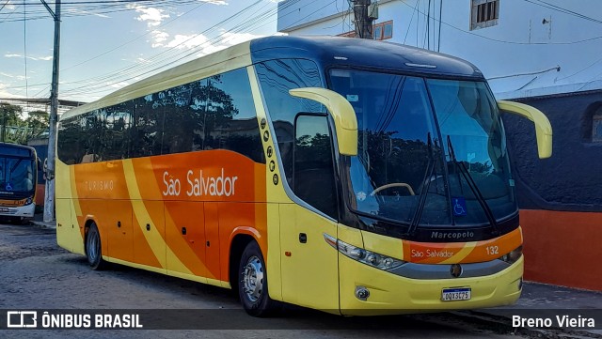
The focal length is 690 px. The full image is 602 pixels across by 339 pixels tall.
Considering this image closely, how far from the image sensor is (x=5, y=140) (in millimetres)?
55969

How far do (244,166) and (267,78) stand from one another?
1163mm

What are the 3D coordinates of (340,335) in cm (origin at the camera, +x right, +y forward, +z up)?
(43, 751, -182)

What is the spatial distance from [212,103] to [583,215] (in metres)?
5.77

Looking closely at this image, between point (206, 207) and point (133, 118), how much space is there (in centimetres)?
350

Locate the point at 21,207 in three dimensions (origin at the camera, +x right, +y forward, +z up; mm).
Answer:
(-10765, 26422, -1447)

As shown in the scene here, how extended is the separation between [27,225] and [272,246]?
20.9 metres

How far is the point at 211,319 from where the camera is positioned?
8391 millimetres

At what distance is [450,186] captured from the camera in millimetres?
7215

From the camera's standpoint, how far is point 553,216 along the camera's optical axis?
1081cm

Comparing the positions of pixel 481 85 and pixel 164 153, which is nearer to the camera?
pixel 481 85

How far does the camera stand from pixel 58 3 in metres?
27.2

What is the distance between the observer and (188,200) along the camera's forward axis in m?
10.1

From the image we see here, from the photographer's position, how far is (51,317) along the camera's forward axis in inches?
328

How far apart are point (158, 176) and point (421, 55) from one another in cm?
499

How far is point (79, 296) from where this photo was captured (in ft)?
33.4

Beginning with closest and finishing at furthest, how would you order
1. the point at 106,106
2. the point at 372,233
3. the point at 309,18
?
the point at 372,233
the point at 106,106
the point at 309,18

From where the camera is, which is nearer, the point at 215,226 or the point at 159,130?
the point at 215,226

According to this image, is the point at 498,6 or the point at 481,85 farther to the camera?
the point at 498,6

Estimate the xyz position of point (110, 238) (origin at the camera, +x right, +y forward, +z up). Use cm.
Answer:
(-364, 1312, -131)

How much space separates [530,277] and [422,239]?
16.8 ft

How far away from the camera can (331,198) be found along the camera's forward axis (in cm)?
713

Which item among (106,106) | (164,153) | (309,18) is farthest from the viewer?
(309,18)
